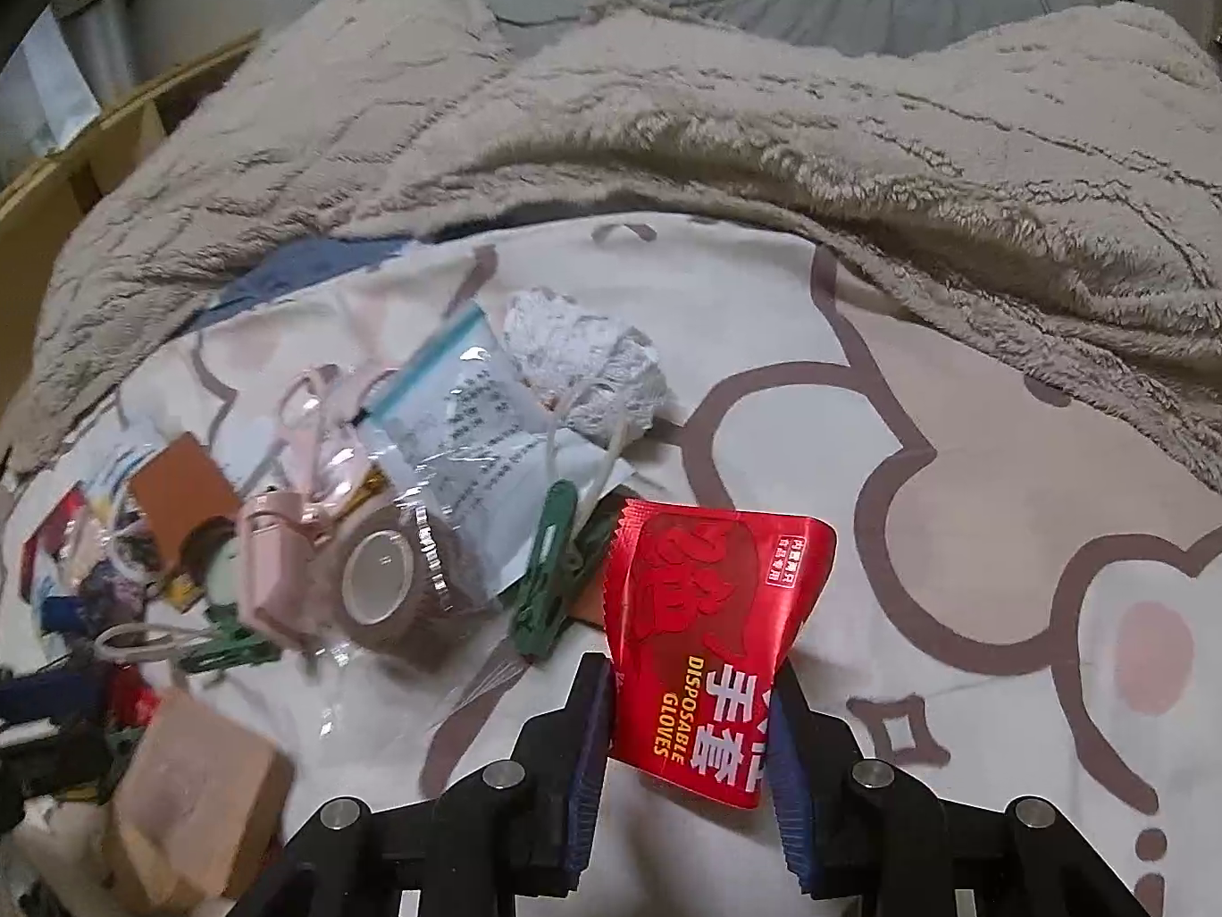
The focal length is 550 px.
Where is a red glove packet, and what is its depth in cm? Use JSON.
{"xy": [708, 594], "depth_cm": 11.5}
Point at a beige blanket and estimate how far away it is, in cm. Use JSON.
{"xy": [1056, 187], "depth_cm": 17.5}
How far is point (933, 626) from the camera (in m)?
0.159
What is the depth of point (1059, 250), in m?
0.176
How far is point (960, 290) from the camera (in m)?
0.218
